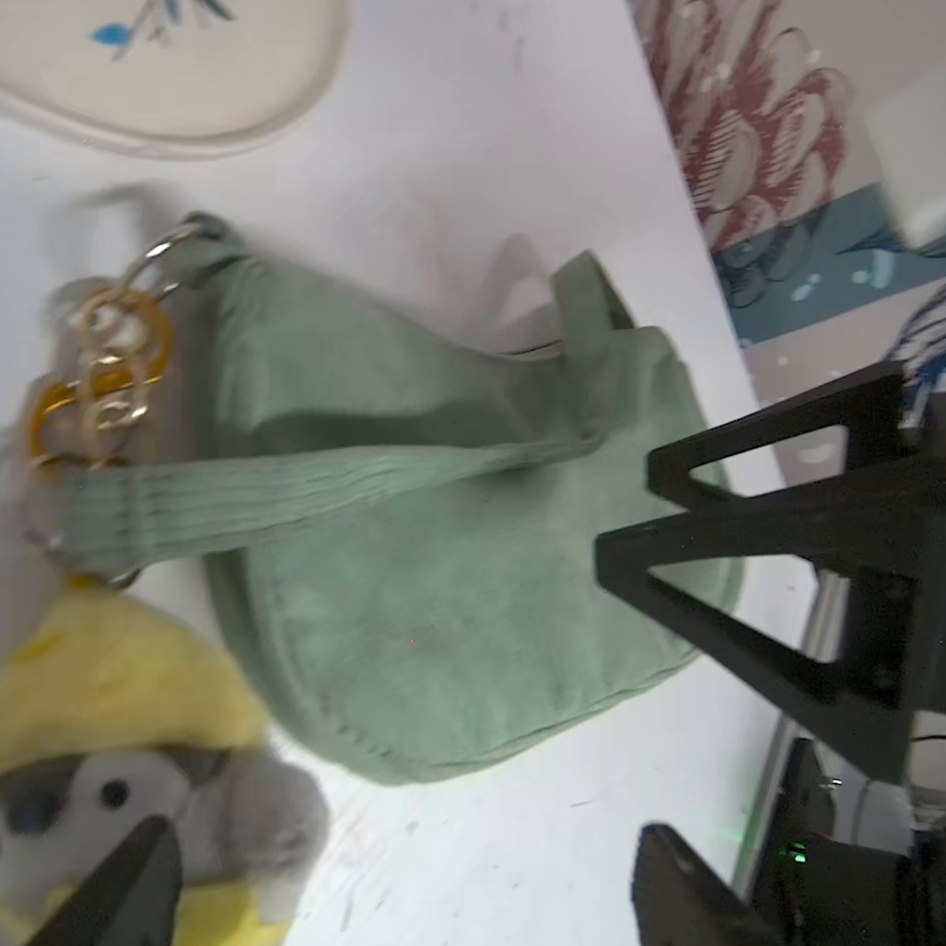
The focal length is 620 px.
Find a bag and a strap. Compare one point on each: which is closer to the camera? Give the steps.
Bag: at (414, 483), depth ≈ 18.4 cm
Strap: at (180, 510), depth ≈ 14.3 cm
Depths: 14.3 < 18.4
Closer: strap
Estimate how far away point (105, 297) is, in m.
0.17
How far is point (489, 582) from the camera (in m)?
0.21
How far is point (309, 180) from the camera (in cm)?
22.7
